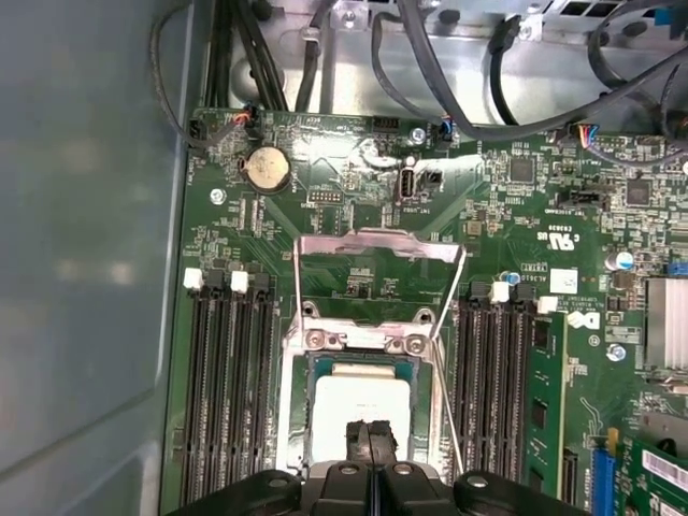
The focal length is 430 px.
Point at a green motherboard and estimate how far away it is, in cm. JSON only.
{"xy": [347, 215], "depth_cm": 20.5}
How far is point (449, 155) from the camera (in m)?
0.207
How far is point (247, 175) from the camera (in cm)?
20.0
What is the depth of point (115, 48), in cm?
14.2
